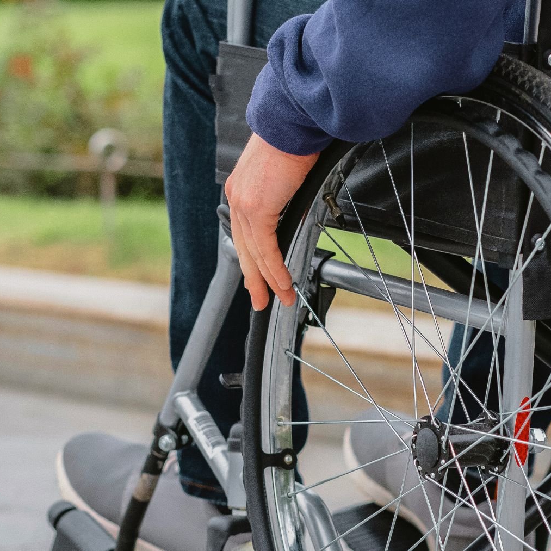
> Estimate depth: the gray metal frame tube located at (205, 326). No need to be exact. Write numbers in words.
one hundred thirty-two centimetres
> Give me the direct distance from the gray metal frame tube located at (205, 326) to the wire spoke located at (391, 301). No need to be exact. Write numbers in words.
twenty-seven centimetres
